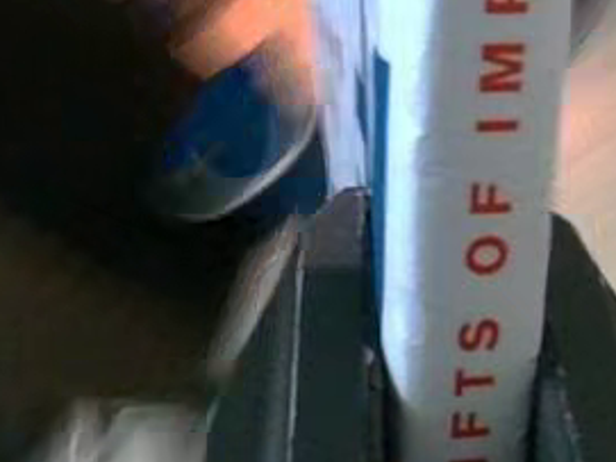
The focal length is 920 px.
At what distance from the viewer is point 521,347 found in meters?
0.070

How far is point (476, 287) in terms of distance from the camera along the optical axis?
0.067m

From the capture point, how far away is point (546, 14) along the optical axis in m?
0.061

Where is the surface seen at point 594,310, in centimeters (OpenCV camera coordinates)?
(2.4, 0.6, 7.7)

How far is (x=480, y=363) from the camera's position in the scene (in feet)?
0.229

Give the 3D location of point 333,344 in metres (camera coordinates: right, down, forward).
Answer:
(0.002, 0.009, 0.075)

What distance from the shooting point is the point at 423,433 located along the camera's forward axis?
7.3 cm

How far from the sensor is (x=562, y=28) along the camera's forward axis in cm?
6.2

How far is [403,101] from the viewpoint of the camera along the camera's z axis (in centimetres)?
6.4

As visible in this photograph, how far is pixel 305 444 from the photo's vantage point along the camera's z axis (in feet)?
0.225

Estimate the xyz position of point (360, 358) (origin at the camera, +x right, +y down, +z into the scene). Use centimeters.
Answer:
(0.4, 1.0, 7.4)

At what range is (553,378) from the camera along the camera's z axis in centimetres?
7.2
